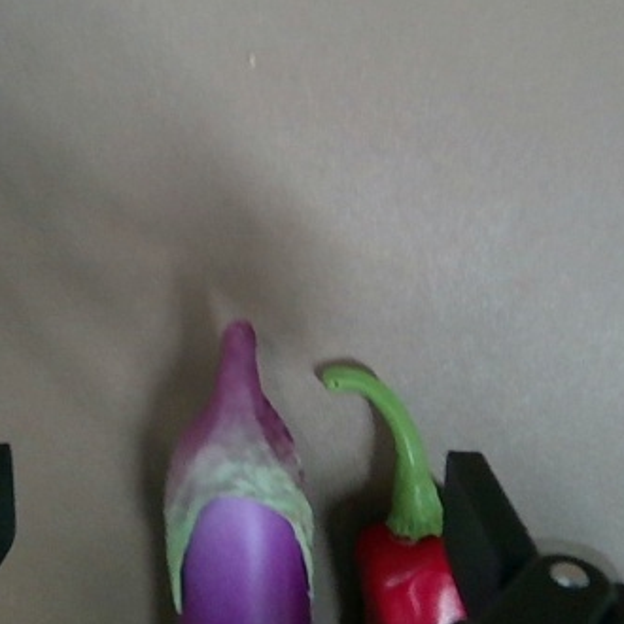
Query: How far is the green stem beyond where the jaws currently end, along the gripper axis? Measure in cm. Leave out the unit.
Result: 2.4
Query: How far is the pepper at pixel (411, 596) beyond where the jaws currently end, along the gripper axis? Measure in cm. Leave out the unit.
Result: 1.5
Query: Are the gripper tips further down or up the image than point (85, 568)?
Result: up
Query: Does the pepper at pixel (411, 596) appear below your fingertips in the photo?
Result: yes
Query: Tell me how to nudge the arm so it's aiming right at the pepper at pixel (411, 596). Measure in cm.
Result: 4.4 right / 3.4 down
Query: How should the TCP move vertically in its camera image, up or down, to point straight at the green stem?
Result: down
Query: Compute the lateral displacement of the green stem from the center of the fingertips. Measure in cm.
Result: 4.6 right
